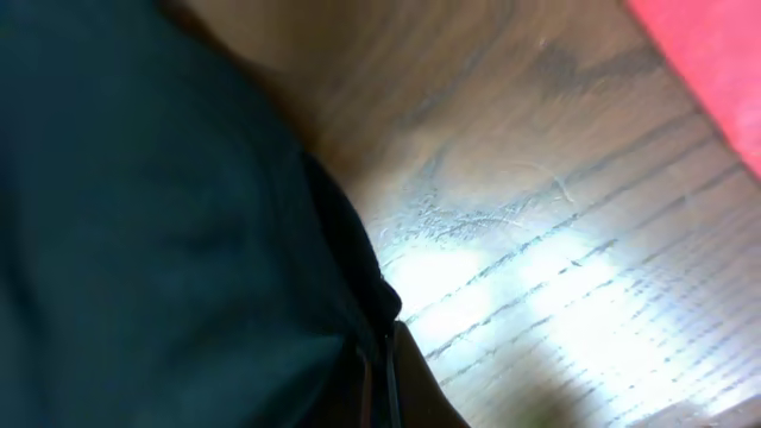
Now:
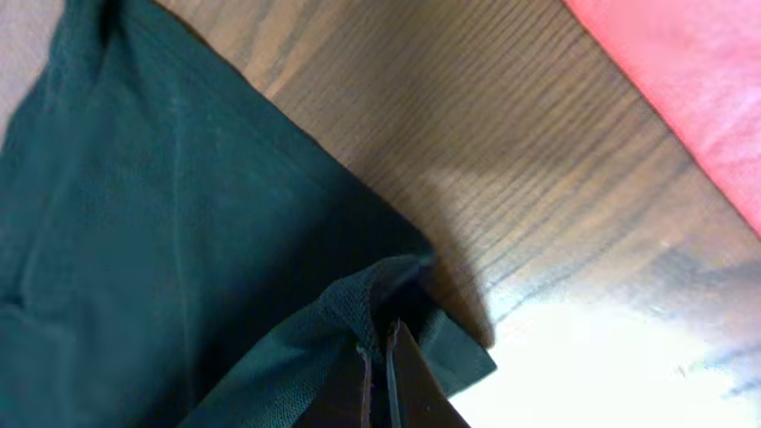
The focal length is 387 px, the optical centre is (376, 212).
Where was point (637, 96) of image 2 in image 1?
out of view
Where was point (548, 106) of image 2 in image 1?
out of view
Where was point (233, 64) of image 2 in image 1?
out of view
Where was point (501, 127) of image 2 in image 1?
out of view
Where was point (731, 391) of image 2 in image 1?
[604, 198]
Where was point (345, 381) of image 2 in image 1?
on the gripper
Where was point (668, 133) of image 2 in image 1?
out of view
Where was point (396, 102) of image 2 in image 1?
out of view
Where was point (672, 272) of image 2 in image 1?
[549, 76]
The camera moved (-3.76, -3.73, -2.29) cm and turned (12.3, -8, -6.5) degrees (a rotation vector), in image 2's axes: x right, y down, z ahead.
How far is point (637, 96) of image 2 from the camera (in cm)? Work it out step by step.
Same point in image 1: out of view, so can't triangulate
Depth: about 16.0 cm
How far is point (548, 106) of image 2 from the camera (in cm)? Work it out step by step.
Same point in image 1: out of view, so can't triangulate
Depth: about 17.0 cm
